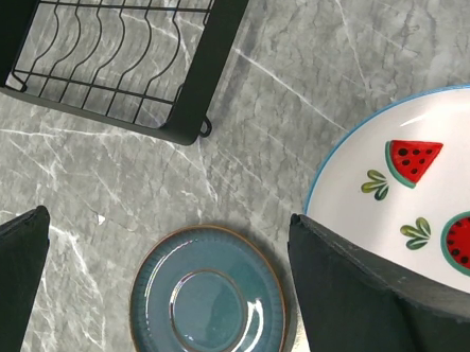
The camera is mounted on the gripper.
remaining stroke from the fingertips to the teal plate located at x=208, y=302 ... 0.05 m.
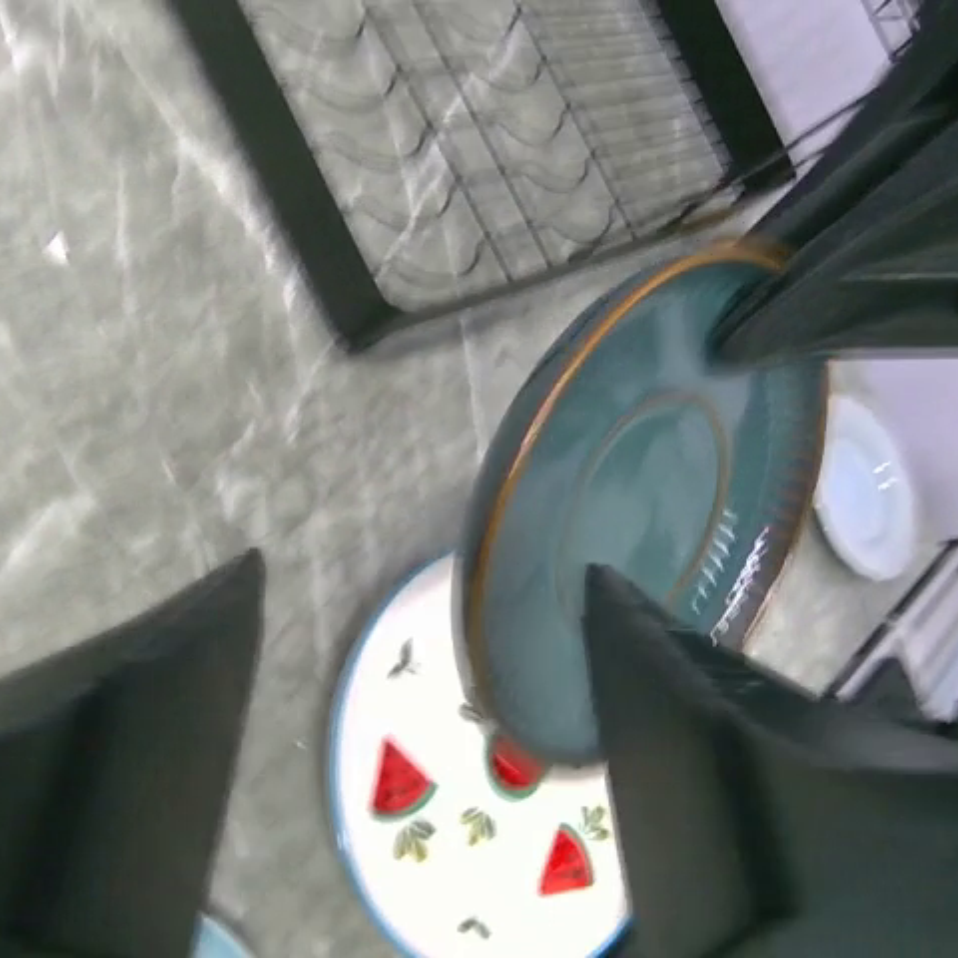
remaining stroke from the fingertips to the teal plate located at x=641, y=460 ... 0.06 m.
